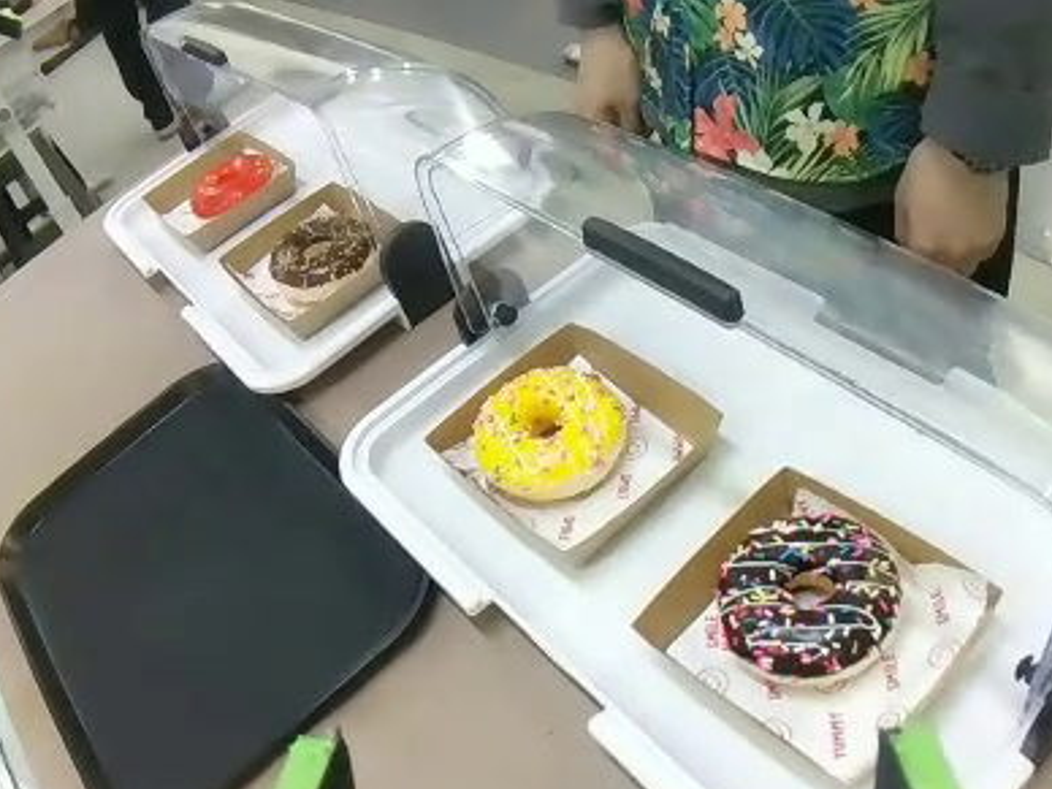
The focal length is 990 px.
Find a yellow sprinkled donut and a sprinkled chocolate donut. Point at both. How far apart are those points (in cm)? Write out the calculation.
Yellow sprinkled donut: at (549, 437), depth ≈ 56.4 cm
Sprinkled chocolate donut: at (820, 635), depth ≈ 44.3 cm
Offset in the image plane ≈ 15.8 cm
Depth offset = 56.4 − 44.3 = 12.1 cm
Straight-line distance = √(offset in the image plane² + depth offset²) = √(15.8² + 12.1²) = 19.9 cm
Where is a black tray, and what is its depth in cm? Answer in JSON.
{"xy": [199, 581], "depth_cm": 63.1}
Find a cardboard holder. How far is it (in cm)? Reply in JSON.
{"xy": [633, 375], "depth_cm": 59.0}
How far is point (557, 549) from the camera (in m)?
0.524
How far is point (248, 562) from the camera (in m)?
0.627
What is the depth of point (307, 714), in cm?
52.8
